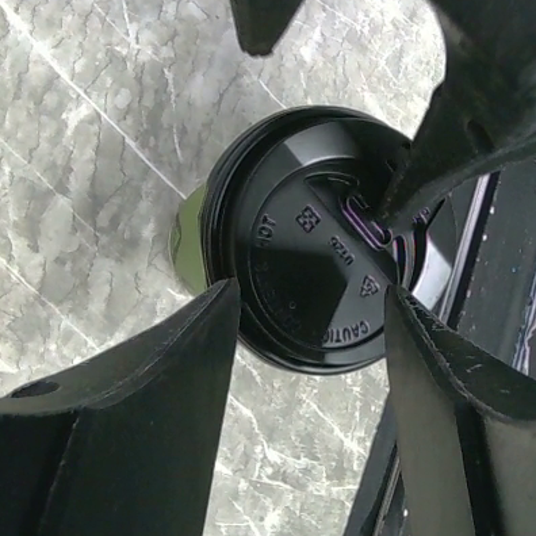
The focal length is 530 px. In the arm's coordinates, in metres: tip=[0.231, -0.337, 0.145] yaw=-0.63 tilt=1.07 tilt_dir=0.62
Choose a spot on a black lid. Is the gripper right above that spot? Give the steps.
Black lid: pixel (286, 228)
Where the gripper would land: (291, 294)
Gap right in the picture ≈ -0.003 m
Gap up in the picture ≈ 0.020 m
Picture right, in the arm's axes = (cos(yaw), sin(yaw)) = (cos(-0.63), sin(-0.63)) = (0.808, -0.589)
Picture up, in the arm's axes = (-sin(yaw), cos(yaw)) = (0.589, 0.808)
Move = gap right × picture right + gap up × picture up = -0.003 × (0.808, -0.589) + 0.020 × (0.589, 0.808) = (0.009, 0.018) m
Target = tip + move = (0.231, -0.337) + (0.009, 0.018) = (0.240, -0.319) m
Distance to move = √(0.009² + 0.018²) = 0.02012 m
Lined up (within 0.02 m)? 0.02012 ≥ 0.02, so no
